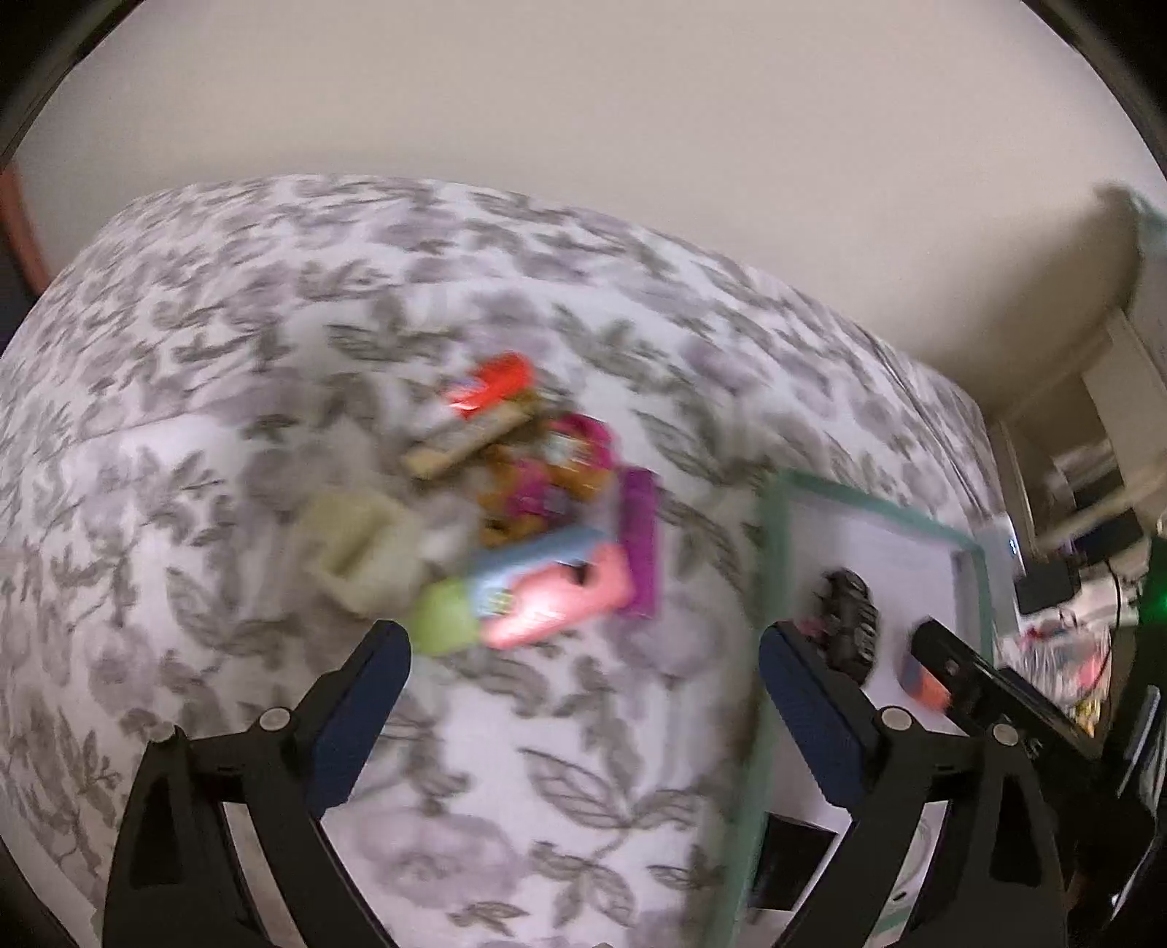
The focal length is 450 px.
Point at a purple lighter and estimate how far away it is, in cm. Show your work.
Pixel: (638, 482)
Opposite edges: (638, 467), (638, 617)
Size in pixels = 617 − 467 = 150 px
True size ≈ 7.9 cm
Distance = focal length × true size ÷ size in pixels = 450 × 7.9 ÷ 150 = 23.7 cm
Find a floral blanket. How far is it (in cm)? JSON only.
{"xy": [241, 347], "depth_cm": 22.8}
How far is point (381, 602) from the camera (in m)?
0.192
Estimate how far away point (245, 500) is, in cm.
19.3
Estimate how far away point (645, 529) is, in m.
0.226
